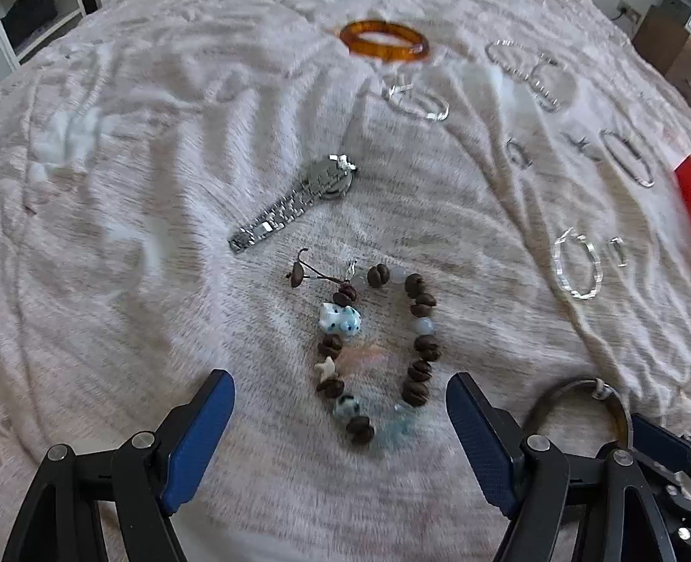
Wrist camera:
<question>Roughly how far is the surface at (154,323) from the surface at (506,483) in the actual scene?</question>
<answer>0.135 m</answer>
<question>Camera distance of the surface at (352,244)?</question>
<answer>0.145 m</answer>
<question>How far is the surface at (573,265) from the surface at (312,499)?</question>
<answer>0.171 m</answer>
